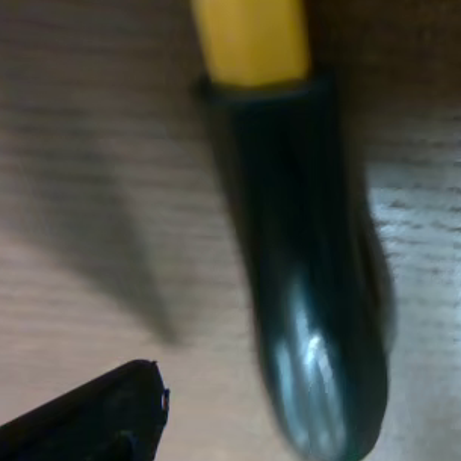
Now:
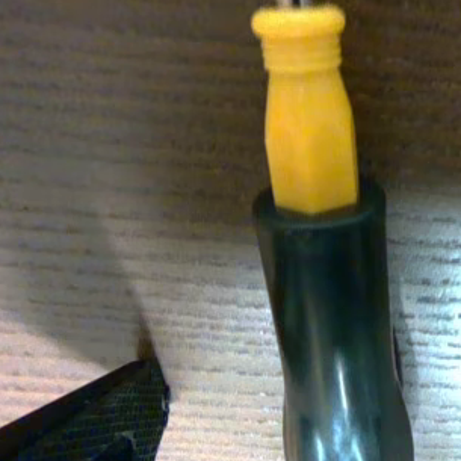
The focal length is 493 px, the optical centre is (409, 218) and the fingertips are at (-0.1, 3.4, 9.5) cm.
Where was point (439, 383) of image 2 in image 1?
[418, 297]
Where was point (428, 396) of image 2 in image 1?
[408, 312]
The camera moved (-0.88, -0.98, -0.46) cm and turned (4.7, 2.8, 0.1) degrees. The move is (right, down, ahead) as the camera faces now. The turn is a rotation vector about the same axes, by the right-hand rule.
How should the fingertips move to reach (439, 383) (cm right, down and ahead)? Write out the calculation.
Match in image 1: (418, 297)
Lens distortion: small
With the camera's turn undone = (418, 297) rotated by (-4.7, -2.8, -0.1) degrees = (394, 339)
Parallax in x = 394 − 439 = -45 px
Pixels from centre = 394 − 409 = -15 px
Depth = (focal length × move right − pixels from centre × move ahead) / parallax = (493 × (-0.88) − (-15) × (-0.46)) / (-45) = (-433.84 − 6.9) / (-45) = -440.74 / (-45) = 9.8 cm
Right of the camera = (x − centre x) × depth / focal length = (439 − 409) × 9.8 / 493 = 0.6 cm
Down from the camera = (y − centre y) × depth / focal length = (383 − 218) × 9.8 / 493 = 3.3 cm
From the fingertips = (right, down, depth) − fingertips = (0.6, 3.3, 9.8) − (-0.1, 3.4, 9.5) = (0.7, -0.1, 0.3) cm
If I closed now, would that point be between the fingertips? yes
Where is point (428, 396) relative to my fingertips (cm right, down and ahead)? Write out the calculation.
Match in image 1: (408, 312)
Lens distortion: small
With the camera's turn undone = (408, 312) rotated by (-4.7, -2.8, -0.1) degrees = (384, 355)
Parallax in x = 384 − 428 = -44 px
Pixels from centre = 384 − 409 = -25 px
Depth = (focal length × move right − pixels from centre × move ahead) / parallax = (493 × (-0.88) − (-25) × (-0.46)) / (-44) = (-433.84 − 11.5) / (-44) = -445.34 / (-44) = 10.1 cm
Right of the camera = (x − centre x) × depth / focal length = (428 − 409) × 10.1 / 493 = 0.4 cm
Down from the camera = (y − centre y) × depth / focal length = (396 − 218) × 10.1 / 493 = 3.6 cm
From the fingertips = (right, down, depth) − fingertips = (0.4, 3.6, 10.1) − (-0.1, 3.4, 9.5) = (0.5, 0.2, 0.6) cm
If I closed now, would that point be between the fingertips? yes
